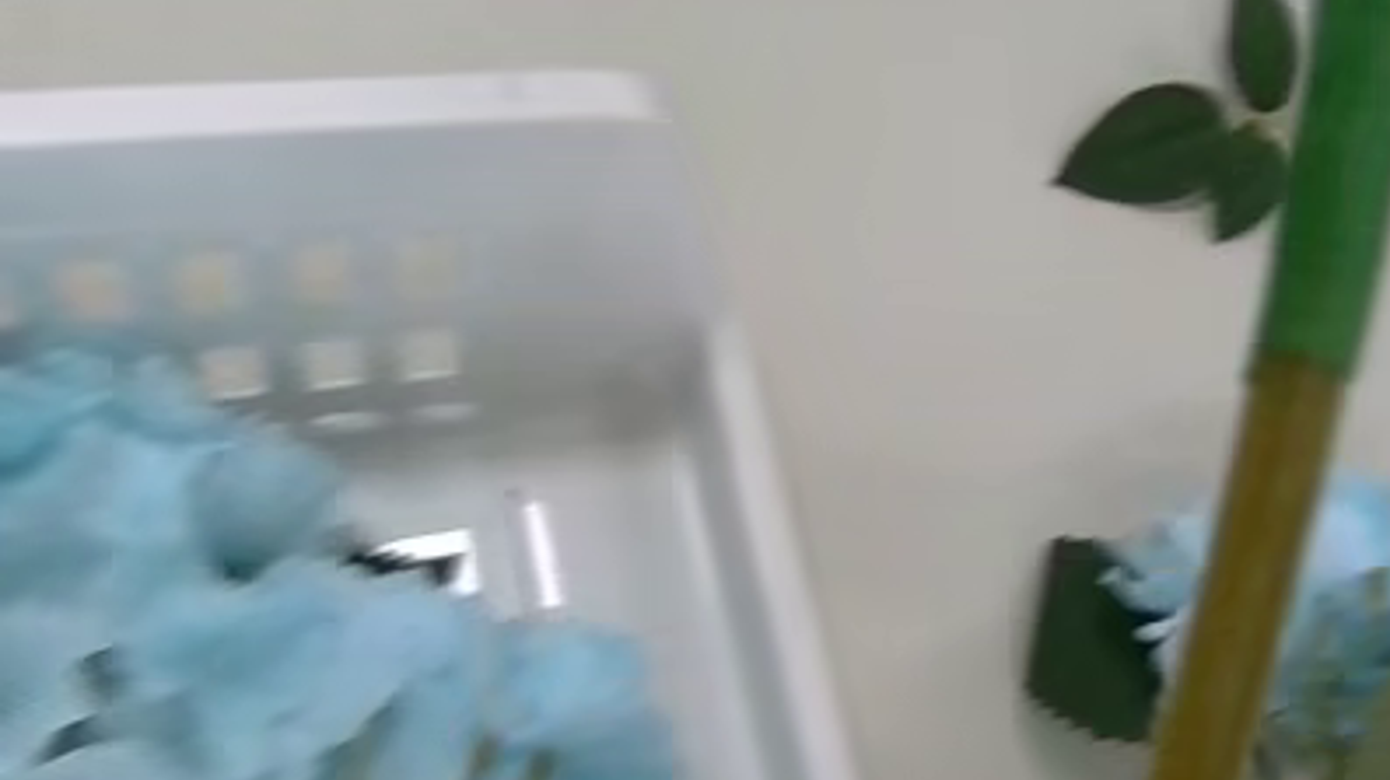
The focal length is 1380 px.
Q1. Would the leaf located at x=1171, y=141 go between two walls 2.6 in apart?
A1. yes

